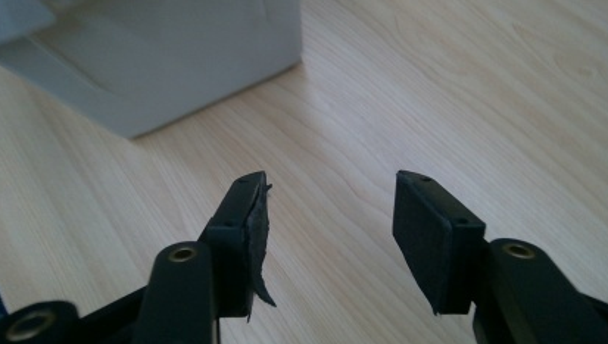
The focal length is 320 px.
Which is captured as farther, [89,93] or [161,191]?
[161,191]

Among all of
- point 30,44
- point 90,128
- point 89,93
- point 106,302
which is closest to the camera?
point 30,44

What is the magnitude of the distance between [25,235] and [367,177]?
24.5cm

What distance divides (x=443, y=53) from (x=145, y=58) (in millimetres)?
210

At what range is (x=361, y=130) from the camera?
9.11 inches

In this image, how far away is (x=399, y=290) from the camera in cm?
19.4

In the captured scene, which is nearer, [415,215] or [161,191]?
[415,215]

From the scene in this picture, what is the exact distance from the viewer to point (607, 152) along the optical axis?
0.211m

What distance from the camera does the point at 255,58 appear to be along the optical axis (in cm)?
21.6

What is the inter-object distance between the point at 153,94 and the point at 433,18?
0.221 metres

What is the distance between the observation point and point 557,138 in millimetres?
216

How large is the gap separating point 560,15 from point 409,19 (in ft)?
0.376

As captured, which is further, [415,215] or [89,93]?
[89,93]

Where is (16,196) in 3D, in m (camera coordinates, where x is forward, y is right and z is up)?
(0.238, -0.214, -0.018)

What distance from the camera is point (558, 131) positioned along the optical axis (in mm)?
218

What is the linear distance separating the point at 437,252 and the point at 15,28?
0.178 metres

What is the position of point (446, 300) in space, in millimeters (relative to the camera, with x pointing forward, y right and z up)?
(75, 34, -30)

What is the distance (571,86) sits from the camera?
22.8 cm

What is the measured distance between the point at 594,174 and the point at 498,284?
0.212 m

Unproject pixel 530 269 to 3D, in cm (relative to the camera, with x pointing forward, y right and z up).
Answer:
(6.1, 4.4, -1.9)

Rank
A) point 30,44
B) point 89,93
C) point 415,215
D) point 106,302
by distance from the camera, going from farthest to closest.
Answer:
point 106,302, point 89,93, point 30,44, point 415,215

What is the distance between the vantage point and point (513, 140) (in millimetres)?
219

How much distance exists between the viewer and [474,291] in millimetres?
72
